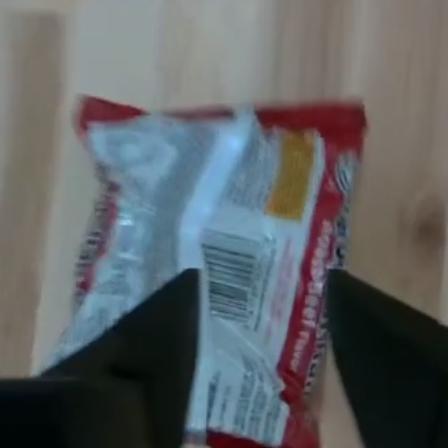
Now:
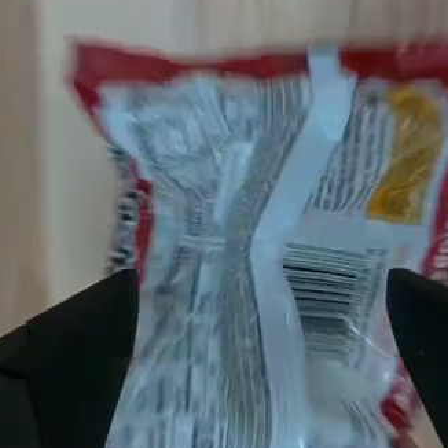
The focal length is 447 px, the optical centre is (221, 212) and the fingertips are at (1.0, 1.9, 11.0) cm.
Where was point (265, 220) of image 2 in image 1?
[189, 209]
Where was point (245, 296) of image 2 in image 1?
[171, 262]
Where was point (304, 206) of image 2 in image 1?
[218, 202]
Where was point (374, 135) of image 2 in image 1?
[268, 158]
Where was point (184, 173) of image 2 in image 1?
[139, 177]
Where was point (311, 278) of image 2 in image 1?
[221, 256]
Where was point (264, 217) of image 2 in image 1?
[189, 207]
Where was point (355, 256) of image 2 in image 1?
[254, 242]
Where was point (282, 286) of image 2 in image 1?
[199, 258]
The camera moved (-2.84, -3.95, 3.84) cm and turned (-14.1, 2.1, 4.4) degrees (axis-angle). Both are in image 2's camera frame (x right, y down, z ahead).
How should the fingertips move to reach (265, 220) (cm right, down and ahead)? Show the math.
In image 1: (189, 209)
Lens distortion: small
Without the rotation = (189, 209) rotated by (14.1, -2.1, -4.4) degrees = (167, 100)
Parallax in y = 100 - 220 = -120 px
Pixels from centre = 100 - 212 = -112 px
Depth = (focal length × move down - pixels from centre × move ahead) / parallax = (447 × (-3.95) - (-112) × 3.84) / (-120) = (-1765.65 - (-430.08)) / (-120) = -1335.57 / (-120) = 11.1 cm
Right of the camera = (x - centre x) × depth / focal length = (265 - 221) × 11.1 / 447 = 1.1 cm
Down from the camera = (y - centre y) × depth / focal length = (220 - 212) × 11.1 / 447 = 0.2 cm
Offset = (right, down, depth) - fingertips = (1.1, 0.2, 11.1) - (1.0, 1.9, 11.0) = (0.1, -1.7, 0.1) cm
Would the fingertips close on that exact spot? maybe
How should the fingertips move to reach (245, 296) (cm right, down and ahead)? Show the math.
In image 1: (171, 262)
Lens distortion: small
Without the rotation = (171, 262) rotated by (14.1, -2.1, -4.4) degrees = (154, 156)
Parallax in y = 156 - 296 = -140 px
Pixels from centre = 156 - 212 = -56 px
Depth = (focal length × move down - pixels from centre × move ahead) / parallax = (447 × (-3.95) - (-56) × 3.84) / (-140) = (-1765.65 - (-215.04)) / (-140) = -1550.61 / (-140) = 11.1 cm
Right of the camera = (x - centre x) × depth / focal length = (245 - 221) × 11.1 / 447 = 0.6 cm
Down from the camera = (y - centre y) × depth / focal length = (296 - 212) × 11.1 / 447 = 2.1 cm
Offset = (right, down, depth) - fingertips = (0.6, 2.1, 11.1) - (1.0, 1.9, 11.0) = (-0.4, 0.2, 0.1) cm
Would the fingertips close on that exact spot? yes
